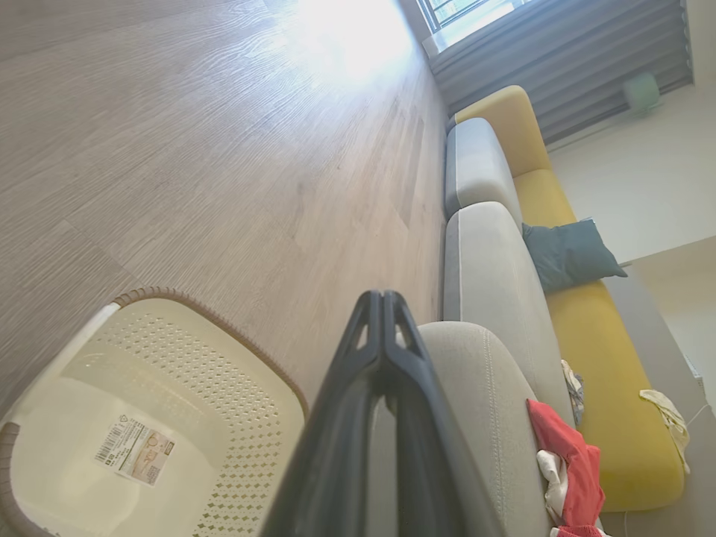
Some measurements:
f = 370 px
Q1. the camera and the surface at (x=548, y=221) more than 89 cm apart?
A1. Yes

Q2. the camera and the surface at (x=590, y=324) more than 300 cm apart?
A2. No

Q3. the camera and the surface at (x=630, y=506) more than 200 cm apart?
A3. No

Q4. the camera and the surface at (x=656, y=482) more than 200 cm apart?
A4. No

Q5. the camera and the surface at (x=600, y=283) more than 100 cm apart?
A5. Yes

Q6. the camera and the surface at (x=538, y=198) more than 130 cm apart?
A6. Yes

